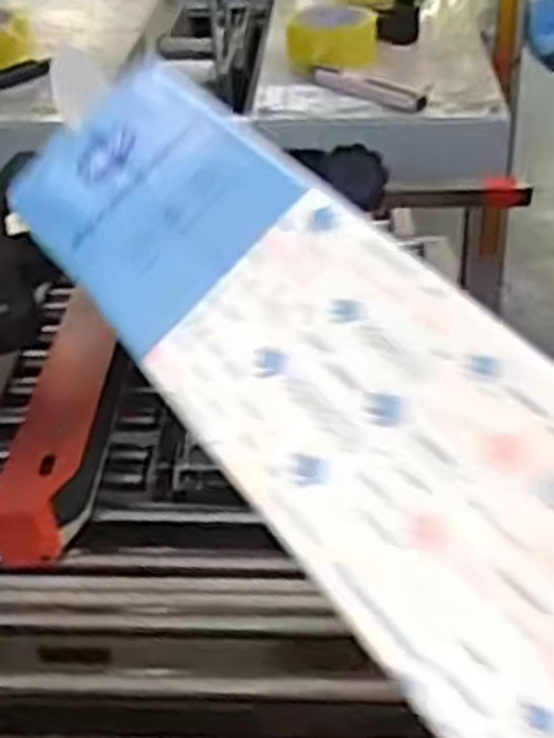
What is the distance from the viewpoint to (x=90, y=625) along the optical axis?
110.2 centimetres

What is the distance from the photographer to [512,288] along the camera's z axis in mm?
2431

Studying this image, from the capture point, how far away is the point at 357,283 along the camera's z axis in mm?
320

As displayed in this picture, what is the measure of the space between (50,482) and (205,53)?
0.517 m

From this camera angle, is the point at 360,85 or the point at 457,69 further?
the point at 457,69

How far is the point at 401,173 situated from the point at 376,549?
2.356 feet

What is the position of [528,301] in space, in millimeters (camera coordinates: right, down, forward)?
(591, -161, 2406)

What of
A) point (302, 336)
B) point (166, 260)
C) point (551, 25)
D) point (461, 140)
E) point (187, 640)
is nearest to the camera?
point (302, 336)

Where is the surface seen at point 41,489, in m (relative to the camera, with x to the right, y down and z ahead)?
(-0.259, 0.132, 1.130)

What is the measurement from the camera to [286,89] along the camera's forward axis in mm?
1049

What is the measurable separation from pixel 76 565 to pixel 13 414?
0.315 metres

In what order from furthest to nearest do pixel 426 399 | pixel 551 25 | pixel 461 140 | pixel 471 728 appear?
1. pixel 551 25
2. pixel 461 140
3. pixel 426 399
4. pixel 471 728

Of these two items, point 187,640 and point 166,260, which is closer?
point 166,260

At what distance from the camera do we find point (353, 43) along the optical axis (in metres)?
1.118

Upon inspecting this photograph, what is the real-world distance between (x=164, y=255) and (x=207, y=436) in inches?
3.08

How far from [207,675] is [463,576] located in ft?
2.838

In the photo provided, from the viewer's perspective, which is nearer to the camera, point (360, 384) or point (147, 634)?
point (360, 384)

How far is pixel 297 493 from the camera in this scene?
302 millimetres

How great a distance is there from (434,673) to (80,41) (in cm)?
116.4

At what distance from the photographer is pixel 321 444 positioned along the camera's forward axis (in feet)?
1.000

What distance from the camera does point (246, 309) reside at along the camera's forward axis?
0.340 m

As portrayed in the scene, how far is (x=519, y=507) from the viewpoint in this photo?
0.268 meters

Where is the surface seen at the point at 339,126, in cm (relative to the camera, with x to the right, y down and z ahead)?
(6.2, -23.9, 99.2)
